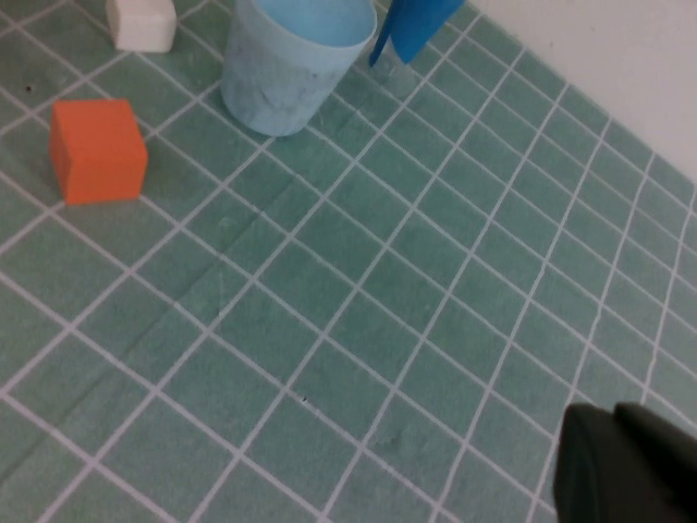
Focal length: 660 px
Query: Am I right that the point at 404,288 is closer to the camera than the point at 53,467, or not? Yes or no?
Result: no
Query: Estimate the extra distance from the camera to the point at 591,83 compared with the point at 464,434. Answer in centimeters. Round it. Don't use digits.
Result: twenty-two centimetres
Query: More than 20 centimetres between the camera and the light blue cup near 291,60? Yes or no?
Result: yes
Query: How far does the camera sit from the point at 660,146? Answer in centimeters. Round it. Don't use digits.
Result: fifty-nine centimetres
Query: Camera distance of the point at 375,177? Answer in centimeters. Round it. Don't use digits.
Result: forty-three centimetres
